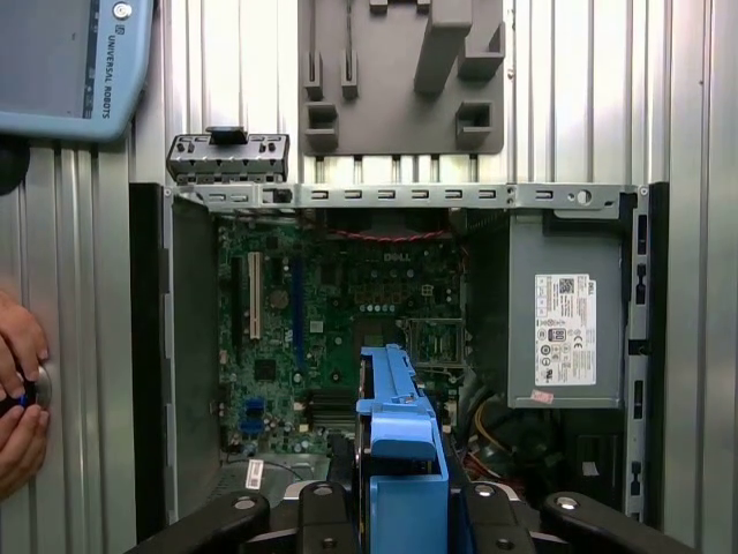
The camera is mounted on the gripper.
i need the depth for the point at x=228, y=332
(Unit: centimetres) 46.3 centimetres
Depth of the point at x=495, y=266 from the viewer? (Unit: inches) 13.9 inches
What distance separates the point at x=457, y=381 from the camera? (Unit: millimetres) 460 millimetres
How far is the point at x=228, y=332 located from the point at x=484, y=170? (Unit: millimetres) 311 millimetres
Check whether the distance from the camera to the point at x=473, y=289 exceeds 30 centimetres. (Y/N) Y
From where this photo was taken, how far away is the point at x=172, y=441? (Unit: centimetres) 31.5 centimetres
